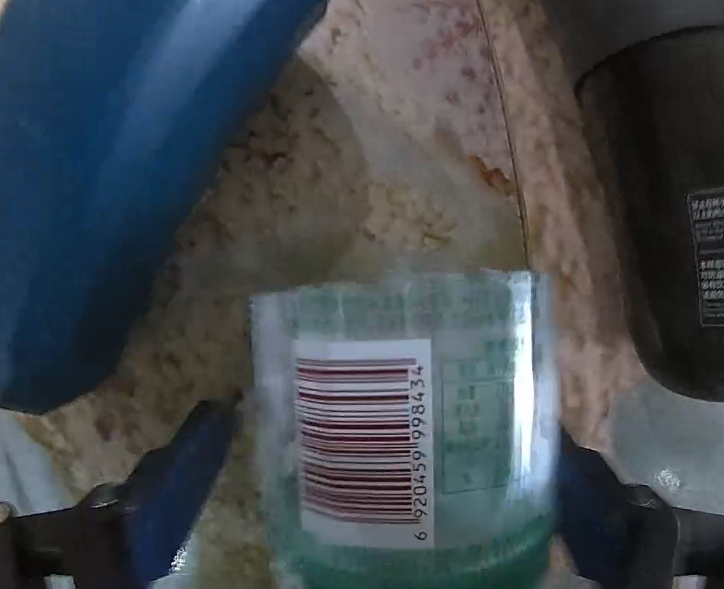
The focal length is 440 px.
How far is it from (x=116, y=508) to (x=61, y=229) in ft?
0.177

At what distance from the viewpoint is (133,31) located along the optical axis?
2.26 inches

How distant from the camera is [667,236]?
0.079 meters

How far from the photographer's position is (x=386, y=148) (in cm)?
11.9

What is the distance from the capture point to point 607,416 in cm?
12.3

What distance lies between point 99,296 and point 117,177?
0.026m

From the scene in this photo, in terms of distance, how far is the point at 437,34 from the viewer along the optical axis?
118 mm

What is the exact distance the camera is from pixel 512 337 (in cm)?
6.0

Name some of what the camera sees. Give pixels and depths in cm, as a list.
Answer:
- blue cup [108, 161]: 6.7 cm
- barcode label [401, 443]: 6.0 cm
- black flask [694, 119]: 6.4 cm

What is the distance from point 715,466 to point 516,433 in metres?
0.150

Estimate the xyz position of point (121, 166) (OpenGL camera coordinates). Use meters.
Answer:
(-0.045, 0.023, -0.069)

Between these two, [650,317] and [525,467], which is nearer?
[525,467]

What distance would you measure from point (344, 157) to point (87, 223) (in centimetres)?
7.3

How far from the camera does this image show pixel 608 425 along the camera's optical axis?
12.3 centimetres

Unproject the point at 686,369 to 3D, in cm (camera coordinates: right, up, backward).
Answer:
(7.7, -1.8, -8.1)

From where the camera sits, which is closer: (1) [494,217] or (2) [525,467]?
(2) [525,467]

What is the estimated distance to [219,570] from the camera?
120 mm

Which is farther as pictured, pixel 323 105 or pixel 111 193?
pixel 323 105
